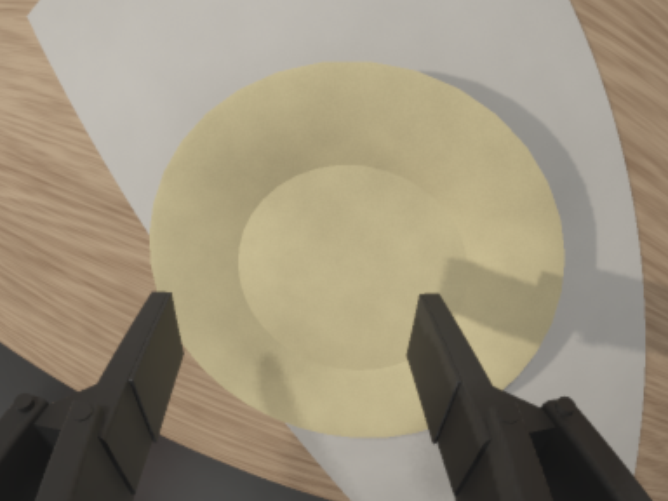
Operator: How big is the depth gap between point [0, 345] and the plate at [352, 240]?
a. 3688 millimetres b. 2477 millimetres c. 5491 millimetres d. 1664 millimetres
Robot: d
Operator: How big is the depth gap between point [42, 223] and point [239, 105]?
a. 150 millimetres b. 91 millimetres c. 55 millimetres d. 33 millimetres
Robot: c
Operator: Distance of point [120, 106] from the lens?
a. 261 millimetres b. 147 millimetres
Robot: b
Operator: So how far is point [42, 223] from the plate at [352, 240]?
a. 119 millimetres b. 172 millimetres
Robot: b
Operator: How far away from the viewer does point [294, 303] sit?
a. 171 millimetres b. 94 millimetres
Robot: a
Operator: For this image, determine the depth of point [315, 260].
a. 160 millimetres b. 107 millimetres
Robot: a
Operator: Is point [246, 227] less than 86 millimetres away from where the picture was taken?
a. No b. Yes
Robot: a
